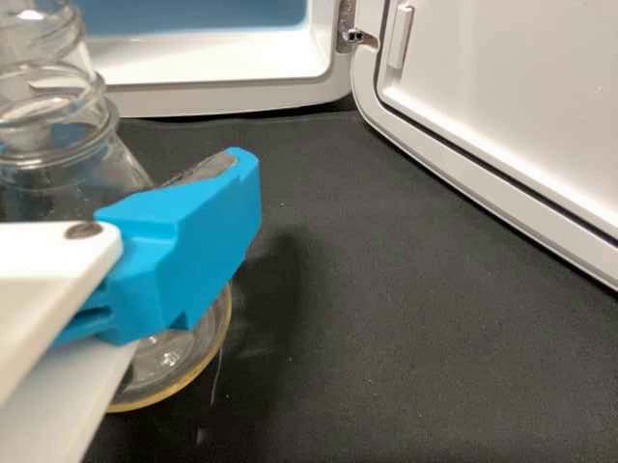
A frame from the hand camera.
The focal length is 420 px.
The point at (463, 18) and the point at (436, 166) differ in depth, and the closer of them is the point at (463, 18).
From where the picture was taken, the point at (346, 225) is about 24 centimetres away.
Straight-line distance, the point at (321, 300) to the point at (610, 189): 14 centimetres.
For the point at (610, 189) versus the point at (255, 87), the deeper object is the point at (255, 87).
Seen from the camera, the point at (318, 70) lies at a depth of 30 centimetres.
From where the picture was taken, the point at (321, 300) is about 20 centimetres away.
